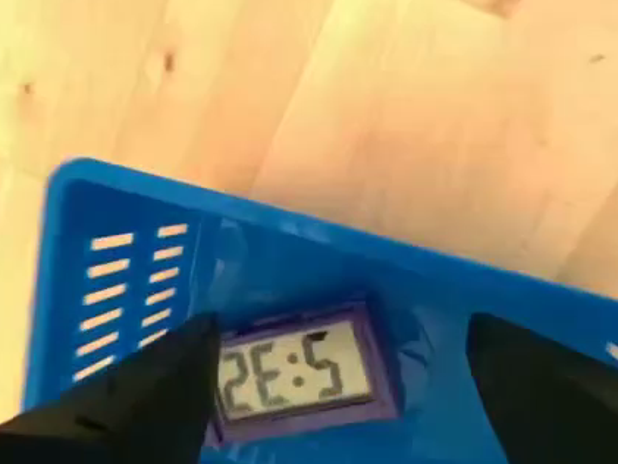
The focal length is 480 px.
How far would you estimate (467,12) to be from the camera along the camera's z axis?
0.143 m

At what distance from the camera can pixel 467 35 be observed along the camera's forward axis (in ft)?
0.472

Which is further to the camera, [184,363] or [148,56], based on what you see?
[148,56]

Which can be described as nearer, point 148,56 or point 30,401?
point 30,401

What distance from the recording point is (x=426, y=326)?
6.25 inches

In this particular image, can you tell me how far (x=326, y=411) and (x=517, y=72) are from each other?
116 mm

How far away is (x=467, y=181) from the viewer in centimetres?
15.1

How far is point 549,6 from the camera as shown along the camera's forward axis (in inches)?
5.49

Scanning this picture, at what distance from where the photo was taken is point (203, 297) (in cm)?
17.0

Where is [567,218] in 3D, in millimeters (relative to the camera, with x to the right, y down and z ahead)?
(80, -4, 148)

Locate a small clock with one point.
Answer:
(298, 373)

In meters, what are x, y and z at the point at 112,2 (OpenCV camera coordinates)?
(-0.066, -0.077, 0.158)

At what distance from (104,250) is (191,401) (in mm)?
57

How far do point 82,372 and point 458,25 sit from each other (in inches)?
5.83

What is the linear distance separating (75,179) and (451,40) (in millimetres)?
113

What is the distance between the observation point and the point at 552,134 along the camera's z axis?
14.5cm

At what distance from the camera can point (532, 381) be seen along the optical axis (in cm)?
8.2

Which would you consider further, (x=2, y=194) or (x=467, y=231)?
(x=2, y=194)
